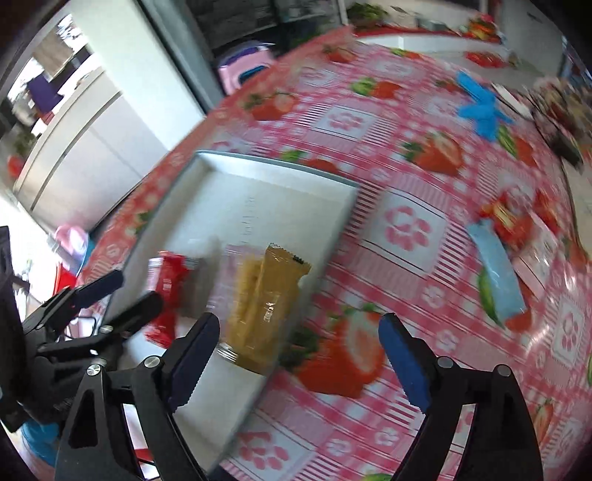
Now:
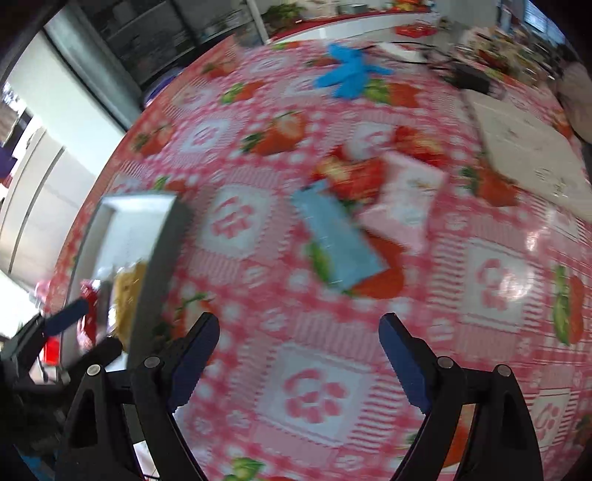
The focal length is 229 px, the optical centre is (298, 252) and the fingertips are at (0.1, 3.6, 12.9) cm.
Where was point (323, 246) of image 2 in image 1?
[489, 280]
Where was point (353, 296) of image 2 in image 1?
[502, 327]
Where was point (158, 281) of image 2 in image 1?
[315, 277]
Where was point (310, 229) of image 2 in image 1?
[479, 263]
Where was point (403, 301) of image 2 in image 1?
[528, 335]
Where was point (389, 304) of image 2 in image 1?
[521, 336]
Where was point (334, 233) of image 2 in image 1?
[502, 273]
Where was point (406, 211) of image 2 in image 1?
[539, 266]
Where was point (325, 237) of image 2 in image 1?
[494, 274]
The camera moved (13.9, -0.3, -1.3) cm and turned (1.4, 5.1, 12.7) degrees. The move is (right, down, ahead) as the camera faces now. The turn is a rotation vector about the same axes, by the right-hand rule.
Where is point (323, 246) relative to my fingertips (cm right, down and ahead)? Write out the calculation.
Same point in image 1: (489, 280)
Lens distortion: too large to triangulate
Estimated depth ≈ 16.9 cm
Right of the camera = (x − centre x) × depth ÷ focal length = (323 − 298) × 16.9 ÷ 229 = 1.8 cm
Down from the camera = (y − centre y) × depth ÷ focal length = (246 − 252) × 16.9 ÷ 229 = -0.4 cm
Offset = (right, down, depth) − fingertips = (1.8, -0.4, 16.9) − (0.1, 3.6, 12.9) = (1.7, -4.0, 4.0) cm
Between the fingers? no
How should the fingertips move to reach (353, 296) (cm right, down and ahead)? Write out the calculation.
Same point in image 1: (502, 327)
Lens distortion: too large to triangulate
Estimated depth ≈ 16.2 cm
Right of the camera = (x − centre x) × depth ÷ focal length = (353 − 298) × 16.2 ÷ 229 = 3.9 cm
Down from the camera = (y − centre y) × depth ÷ focal length = (296 − 252) × 16.2 ÷ 229 = 3.1 cm
Offset = (right, down, depth) − fingertips = (3.9, 3.1, 16.2) − (0.1, 3.6, 12.9) = (3.8, -0.5, 3.3) cm
Between the fingers? no
